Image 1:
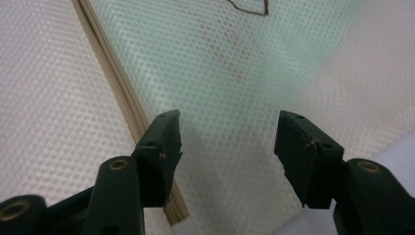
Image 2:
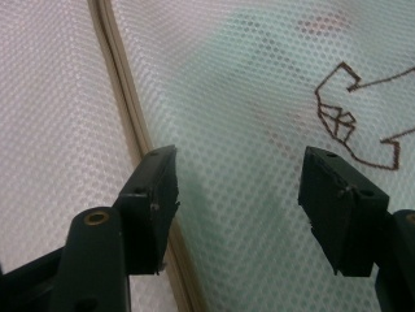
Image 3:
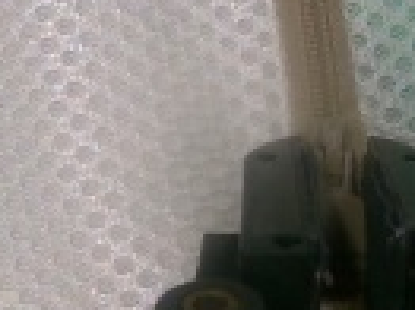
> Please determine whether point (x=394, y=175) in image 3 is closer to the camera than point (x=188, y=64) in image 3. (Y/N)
Y
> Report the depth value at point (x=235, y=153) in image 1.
~132 mm
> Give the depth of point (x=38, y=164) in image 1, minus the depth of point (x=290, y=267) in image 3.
50 mm
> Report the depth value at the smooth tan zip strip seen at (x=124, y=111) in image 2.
~153 mm
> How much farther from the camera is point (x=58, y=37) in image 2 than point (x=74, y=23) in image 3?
29 mm
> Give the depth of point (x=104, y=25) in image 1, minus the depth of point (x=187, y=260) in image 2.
25 mm
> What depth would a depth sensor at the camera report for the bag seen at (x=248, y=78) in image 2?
~158 mm
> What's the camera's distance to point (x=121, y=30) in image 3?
~132 mm
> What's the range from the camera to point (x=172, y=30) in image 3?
~129 mm
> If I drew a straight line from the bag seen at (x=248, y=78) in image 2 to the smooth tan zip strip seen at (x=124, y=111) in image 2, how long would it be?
~70 mm
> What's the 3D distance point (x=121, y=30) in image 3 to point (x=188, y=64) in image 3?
~20 mm
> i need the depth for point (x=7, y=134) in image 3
~138 mm
